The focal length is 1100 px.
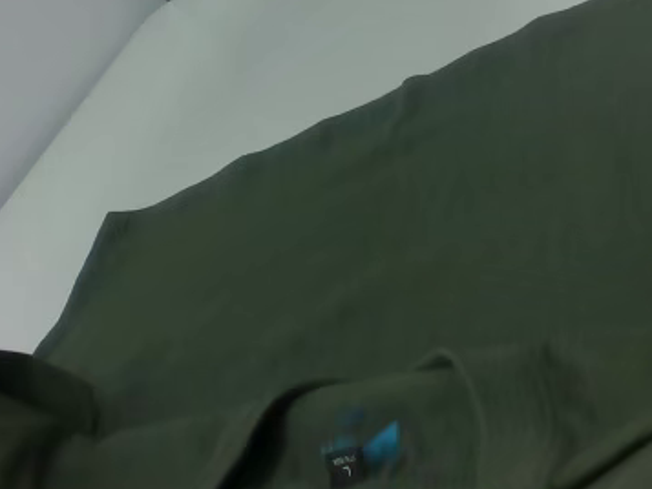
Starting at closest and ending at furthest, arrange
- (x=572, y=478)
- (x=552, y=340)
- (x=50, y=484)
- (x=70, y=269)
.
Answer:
(x=572, y=478)
(x=552, y=340)
(x=50, y=484)
(x=70, y=269)

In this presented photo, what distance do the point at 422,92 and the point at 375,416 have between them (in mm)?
257

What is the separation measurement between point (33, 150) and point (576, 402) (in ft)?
2.809

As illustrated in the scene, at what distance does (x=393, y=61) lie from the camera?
0.709m

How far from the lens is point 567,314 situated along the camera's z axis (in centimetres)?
41.5

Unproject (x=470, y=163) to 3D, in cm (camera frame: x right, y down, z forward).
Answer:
(7.0, -4.0, 54.4)

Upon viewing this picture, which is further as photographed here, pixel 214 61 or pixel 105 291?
pixel 214 61

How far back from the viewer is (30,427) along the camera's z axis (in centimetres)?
54.0

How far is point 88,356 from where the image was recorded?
666 mm

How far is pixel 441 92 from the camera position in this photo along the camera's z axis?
62.6cm

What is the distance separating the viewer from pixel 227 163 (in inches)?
29.93

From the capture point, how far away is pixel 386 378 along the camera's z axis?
45.5 cm

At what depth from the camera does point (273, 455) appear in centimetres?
46.6

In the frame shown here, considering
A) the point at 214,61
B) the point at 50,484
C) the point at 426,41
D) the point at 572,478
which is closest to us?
the point at 572,478

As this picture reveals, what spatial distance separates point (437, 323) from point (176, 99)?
1.836 feet

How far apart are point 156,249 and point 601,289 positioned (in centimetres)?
37.6

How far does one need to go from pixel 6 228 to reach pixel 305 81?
37.5 centimetres

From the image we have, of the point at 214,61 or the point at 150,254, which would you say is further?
the point at 214,61

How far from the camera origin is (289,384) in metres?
0.498

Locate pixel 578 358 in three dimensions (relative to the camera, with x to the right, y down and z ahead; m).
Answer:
(0.087, 0.039, 0.393)

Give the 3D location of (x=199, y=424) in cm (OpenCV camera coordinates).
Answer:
(-5.9, 8.5, 52.4)

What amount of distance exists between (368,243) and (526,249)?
10.8 cm

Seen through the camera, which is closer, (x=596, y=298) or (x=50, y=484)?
(x=596, y=298)
